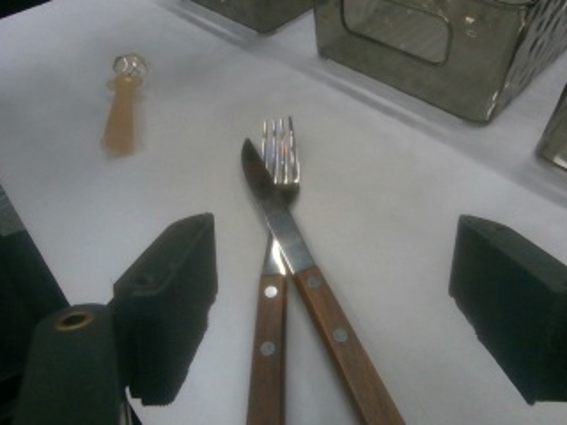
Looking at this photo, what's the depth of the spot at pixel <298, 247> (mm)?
The camera sees the spot at pixel <298, 247> at a depth of 194 mm.
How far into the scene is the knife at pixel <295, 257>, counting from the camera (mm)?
The depth of the knife at pixel <295, 257> is 190 mm.
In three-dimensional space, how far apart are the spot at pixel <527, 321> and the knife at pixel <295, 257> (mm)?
The actual distance between the spot at pixel <527, 321> and the knife at pixel <295, 257> is close to 126 mm.
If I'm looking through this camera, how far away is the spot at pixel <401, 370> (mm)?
The distance between the lens and the spot at pixel <401, 370> is 159 mm.
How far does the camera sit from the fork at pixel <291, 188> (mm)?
Relative to the camera, the fork at pixel <291, 188> sits at a depth of 226 mm.
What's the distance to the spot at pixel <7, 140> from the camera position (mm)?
In this image, the depth of the spot at pixel <7, 140> is roughly 296 mm.
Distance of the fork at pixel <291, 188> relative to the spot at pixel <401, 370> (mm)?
distance from the spot at pixel <401, 370> to the fork at pixel <291, 188> is roughly 114 mm
